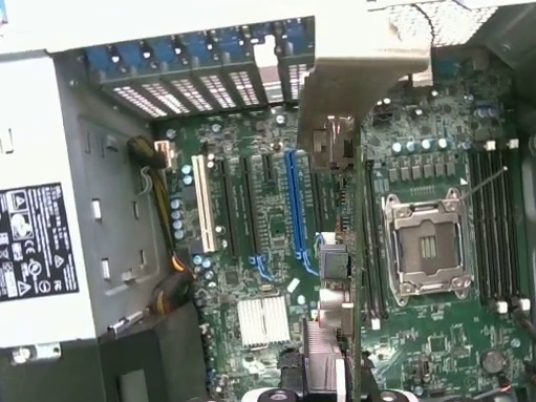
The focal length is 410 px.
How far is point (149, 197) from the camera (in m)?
0.351
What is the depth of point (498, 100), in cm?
36.9
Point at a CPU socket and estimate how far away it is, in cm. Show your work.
Pixel: (426, 250)
Edges: (422, 201), (432, 293)
Apparent size = sqrt((432 - 422)^2 + (293 - 201)^2) = 93 px
Real size: about 8.4 cm
Distance from the camera = focal length * real size / apparent size = 410 * 8.4 / 93 = 37.0 cm
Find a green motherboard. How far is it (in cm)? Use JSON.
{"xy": [435, 141], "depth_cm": 37.1}
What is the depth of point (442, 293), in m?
0.381
